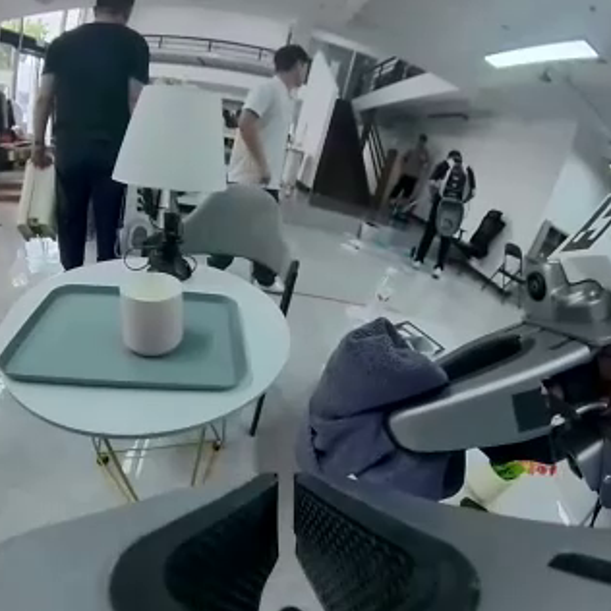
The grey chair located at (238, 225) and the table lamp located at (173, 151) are 62.7 cm apart.
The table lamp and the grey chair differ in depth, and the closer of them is the table lamp.
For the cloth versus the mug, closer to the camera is the cloth.
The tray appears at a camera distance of 35.7 cm.
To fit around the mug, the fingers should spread 7.9 cm.
